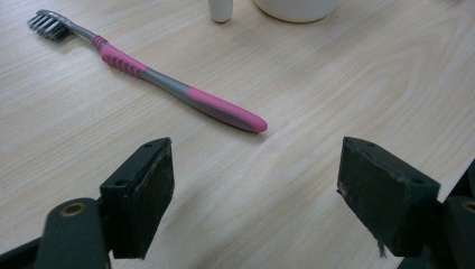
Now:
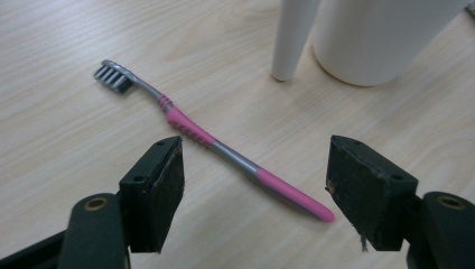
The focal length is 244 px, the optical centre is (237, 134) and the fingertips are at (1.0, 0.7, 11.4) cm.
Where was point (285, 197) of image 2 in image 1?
[215, 110]
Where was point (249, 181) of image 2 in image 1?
[183, 104]
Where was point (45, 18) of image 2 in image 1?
out of view
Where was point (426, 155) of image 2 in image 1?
[362, 74]
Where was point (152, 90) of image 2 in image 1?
[88, 32]
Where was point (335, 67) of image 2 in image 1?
[272, 5]
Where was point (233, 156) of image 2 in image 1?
[166, 81]
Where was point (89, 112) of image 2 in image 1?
[23, 58]
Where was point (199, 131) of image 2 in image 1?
[131, 60]
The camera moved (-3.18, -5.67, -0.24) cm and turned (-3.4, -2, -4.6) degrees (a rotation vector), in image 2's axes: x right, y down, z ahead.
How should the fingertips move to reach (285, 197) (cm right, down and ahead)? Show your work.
In image 1: (215, 110)
Lens distortion: small
Corrected for the turn = (215, 110) rotated by (3.4, 2, 4.6) degrees = (226, 94)
Shift in y = 94 − 197 = -103 px
Pixels from centre = 94 − 134 = -40 px
Depth = (focal length × move down − pixels from centre × move ahead) ÷ shift = (244 × (-5.67) − (-40) × (-0.24)) ÷ (-103) = (-1383.48 − 9.6) ÷ (-103) = -1393.08 ÷ (-103) = 13.5 cm
Right of the camera = (x − centre x) × depth ÷ focal length = (285 − 237) × 13.5 ÷ 244 = 2.7 cm
Down from the camera = (y − centre y) × depth ÷ focal length = (197 − 134) × 13.5 ÷ 244 = 3.5 cm
From the fingertips = (right, down, depth) − fingertips = (2.7, 3.5, 13.5) − (1.0, 0.7, 11.4) = (1.7, 2.8, 2.1) cm
Between the fingers? no
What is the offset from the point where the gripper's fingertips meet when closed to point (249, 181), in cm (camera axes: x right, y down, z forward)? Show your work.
In image 1: (183, 104)
Lens distortion: small
Corrected for the turn = (183, 104) rotated by (3.4, 2, 4.6) degrees = (195, 86)
Shift in y = 86 − 181 = -95 px
Pixels from centre = 86 − 134 = -48 px
Depth = (focal length × move down − pixels from centre × move ahead) ÷ shift = (244 × (-5.67) − (-48) × (-0.24)) ÷ (-95) = (-1383.48 − 11.52) ÷ (-95) = -1395 ÷ (-95) = 14.7 cm
Right of the camera = (x − centre x) × depth ÷ focal length = (249 − 237) × 14.7 ÷ 244 = 0.7 cm
Down from the camera = (y − centre y) × depth ÷ focal length = (181 − 134) × 14.7 ÷ 244 = 2.8 cm
From the fingertips = (right, down, depth) − fingertips = (0.7, 2.8, 14.7) − (1.0, 0.7, 11.4) = (-0.3, 2.1, 3.3) cm
Between the fingers? no
